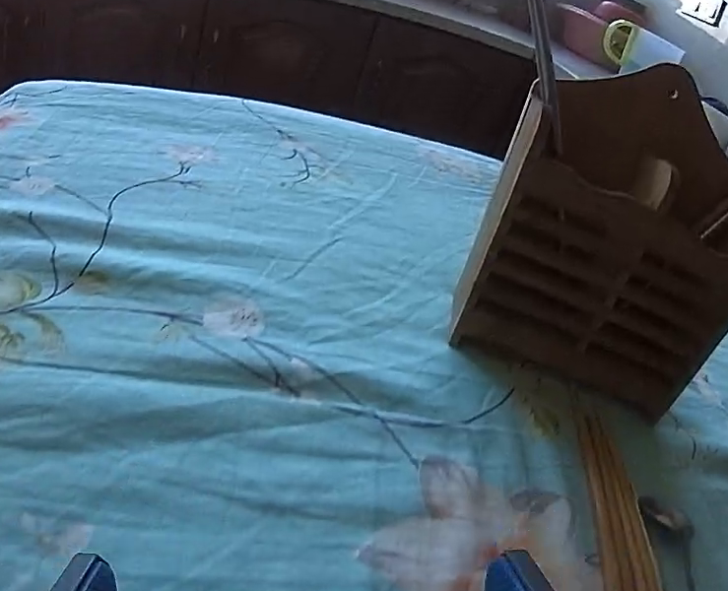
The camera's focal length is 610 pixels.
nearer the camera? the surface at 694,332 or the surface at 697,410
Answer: The surface at 694,332.
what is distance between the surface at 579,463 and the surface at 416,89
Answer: 1.146m.
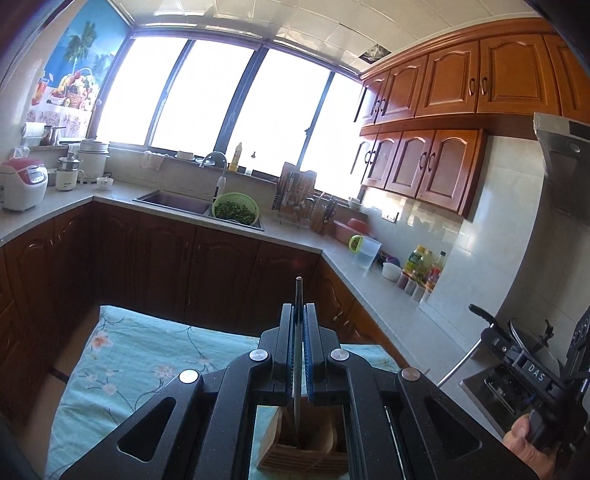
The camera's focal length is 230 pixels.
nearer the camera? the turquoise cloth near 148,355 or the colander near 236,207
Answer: The turquoise cloth.
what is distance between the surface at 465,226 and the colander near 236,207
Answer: 1.254m.
